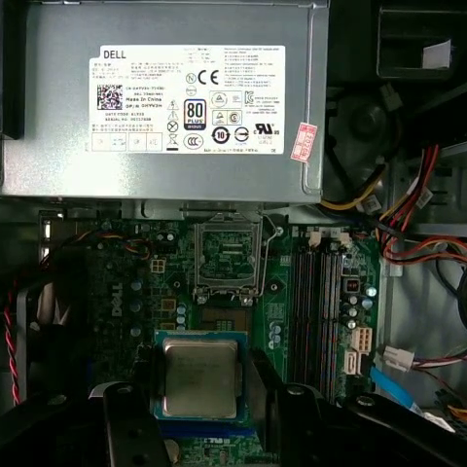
> In a top-bottom mirrored copy of this photo, which side shows the power supply box located at (53, 97), left or right?
left
> Which way should the power supply box located at (53, 97) be pushed to move it toward the nearest side edge of the photo, right or left?
left
